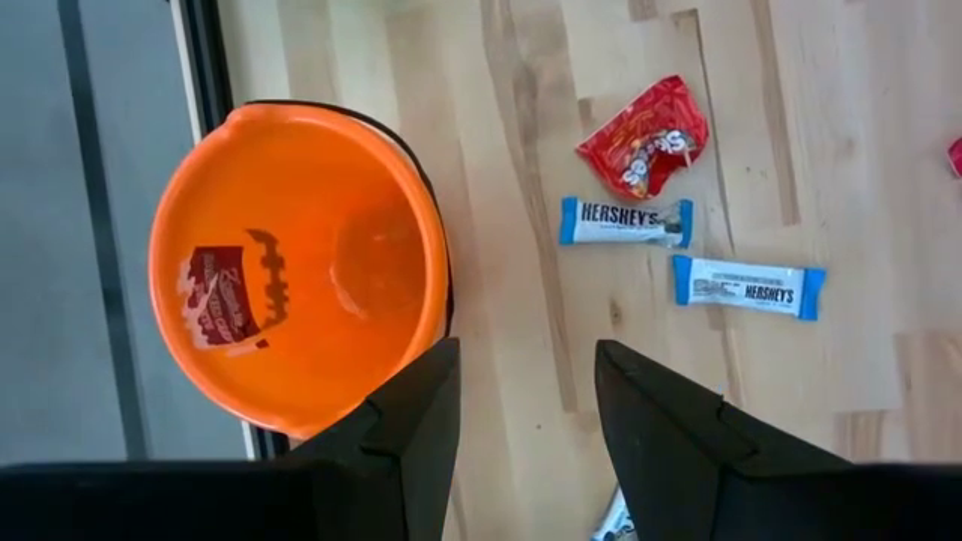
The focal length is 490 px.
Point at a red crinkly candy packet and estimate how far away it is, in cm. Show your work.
Location: (650, 142)
Edge pixels: (605, 180), (696, 105)
Size in the image = sqrt((696 - 605)**2 + (180 - 105)**2) = 118 px
Physical size ~ 7.6 cm
Distance = focal length * physical size / size in the image = 490 * 7.6 / 118 = 31.6 cm
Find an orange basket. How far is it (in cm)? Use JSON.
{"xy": [302, 271], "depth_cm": 35.7}
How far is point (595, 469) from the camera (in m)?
0.353
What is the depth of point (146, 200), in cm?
139.4
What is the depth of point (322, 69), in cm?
38.0
